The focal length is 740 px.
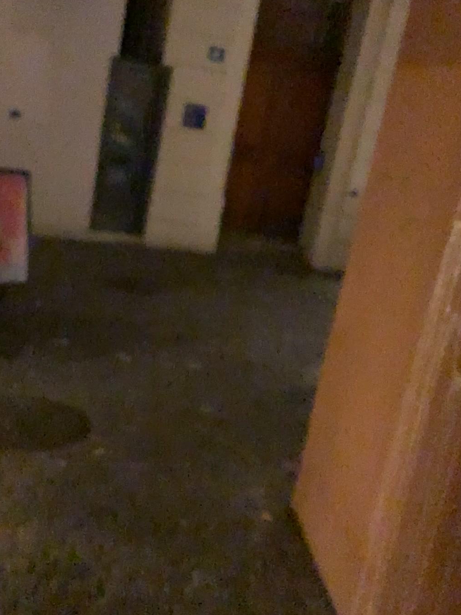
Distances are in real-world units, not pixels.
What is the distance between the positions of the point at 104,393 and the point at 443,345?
273 centimetres

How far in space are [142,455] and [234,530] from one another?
758 millimetres

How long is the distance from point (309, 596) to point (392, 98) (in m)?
1.98

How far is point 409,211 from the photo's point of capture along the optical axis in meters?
2.71

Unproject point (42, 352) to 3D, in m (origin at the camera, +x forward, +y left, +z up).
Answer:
(4.97, 1.27, -0.30)

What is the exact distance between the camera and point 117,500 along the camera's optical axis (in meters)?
3.39

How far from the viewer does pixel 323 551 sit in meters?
3.07

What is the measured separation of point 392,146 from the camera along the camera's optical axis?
2.94 m

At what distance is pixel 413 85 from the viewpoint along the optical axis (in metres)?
2.78

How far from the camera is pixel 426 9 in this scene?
2.75 meters

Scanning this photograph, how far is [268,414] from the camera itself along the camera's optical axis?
15.6ft

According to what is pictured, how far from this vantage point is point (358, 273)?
308cm

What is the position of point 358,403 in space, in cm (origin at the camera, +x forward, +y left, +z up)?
(292, -49, -37)

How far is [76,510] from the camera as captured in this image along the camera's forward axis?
3.24m

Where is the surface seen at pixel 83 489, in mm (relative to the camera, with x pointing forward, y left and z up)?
(3417, 672, -831)
